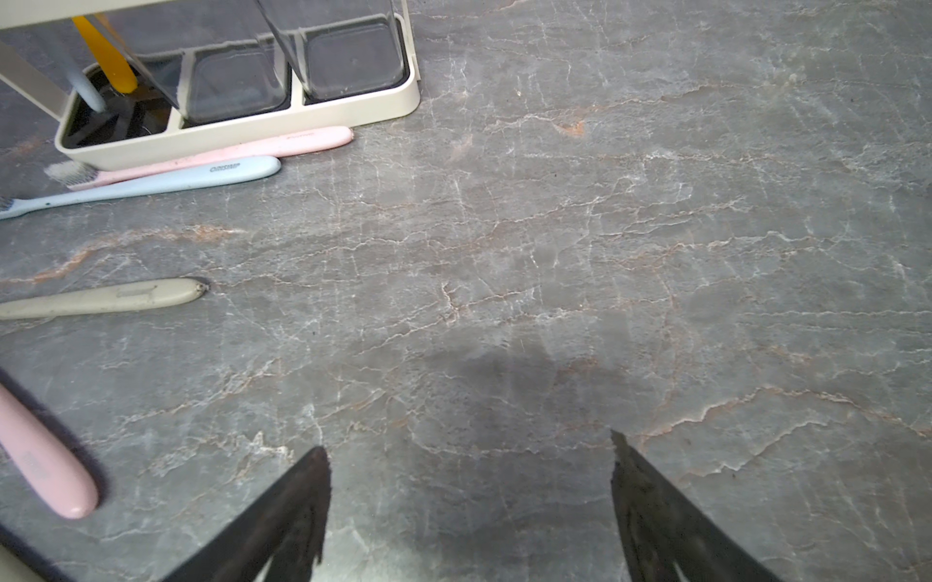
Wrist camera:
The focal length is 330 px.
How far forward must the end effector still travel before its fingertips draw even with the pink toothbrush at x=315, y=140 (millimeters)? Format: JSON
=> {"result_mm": 167}
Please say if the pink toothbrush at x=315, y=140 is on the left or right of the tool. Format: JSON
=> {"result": "left"}
